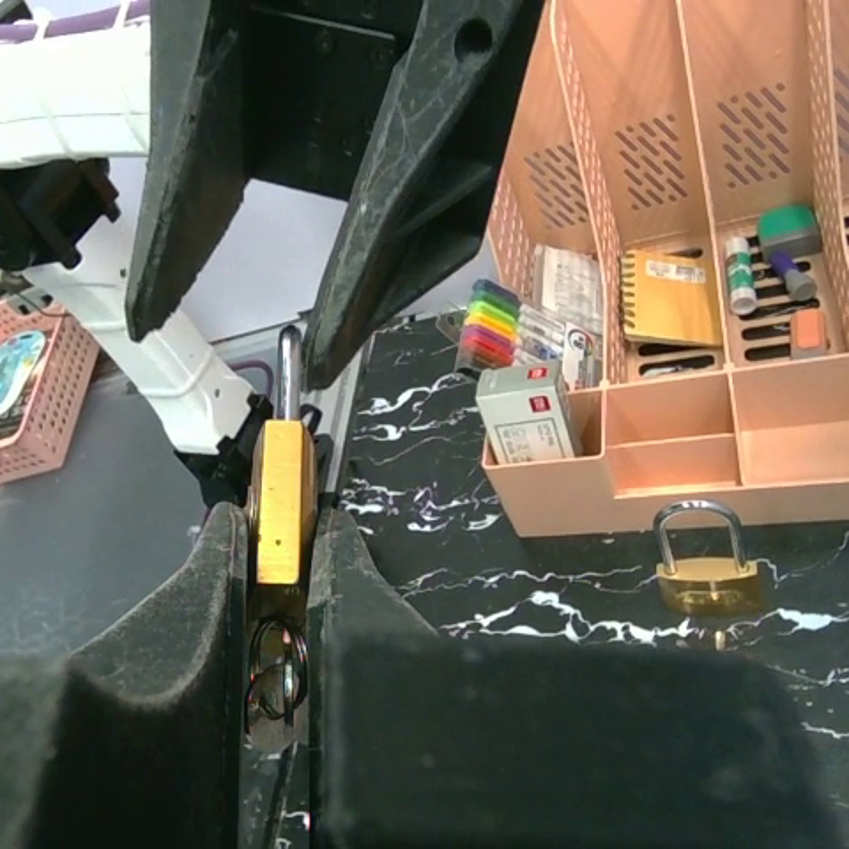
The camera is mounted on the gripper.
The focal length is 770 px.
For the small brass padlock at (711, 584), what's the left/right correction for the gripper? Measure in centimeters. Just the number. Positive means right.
24.2
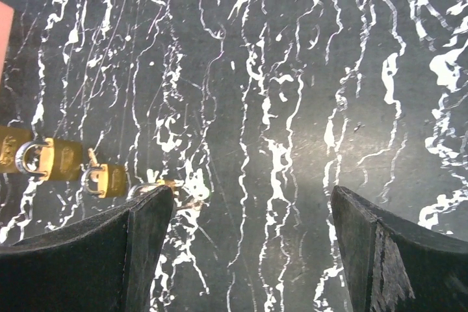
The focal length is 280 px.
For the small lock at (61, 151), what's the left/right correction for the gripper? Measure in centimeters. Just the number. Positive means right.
-22.3
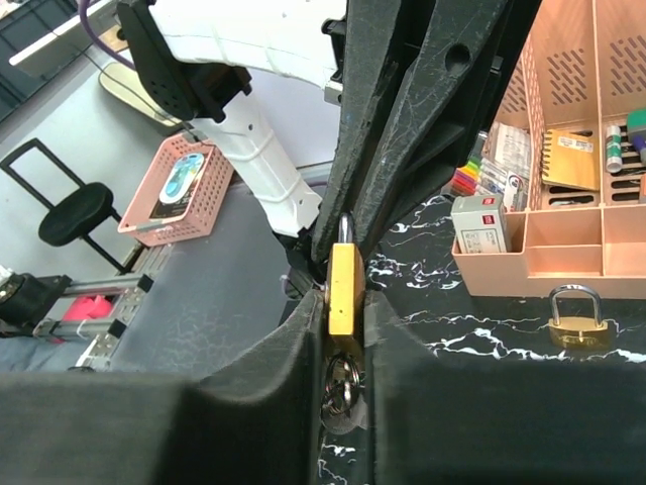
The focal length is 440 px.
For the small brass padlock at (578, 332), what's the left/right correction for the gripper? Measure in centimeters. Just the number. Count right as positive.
22.7
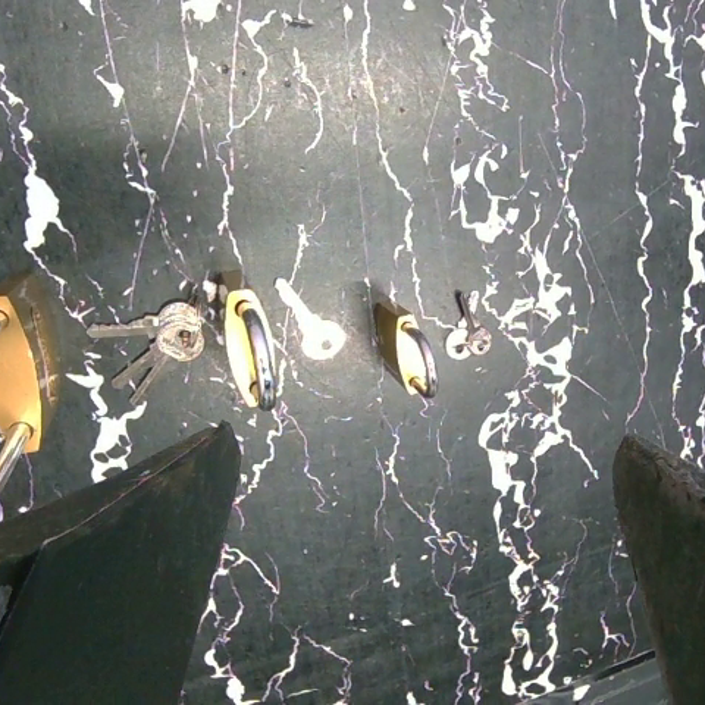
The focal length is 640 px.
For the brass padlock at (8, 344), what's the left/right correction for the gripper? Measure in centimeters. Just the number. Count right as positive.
-13.8
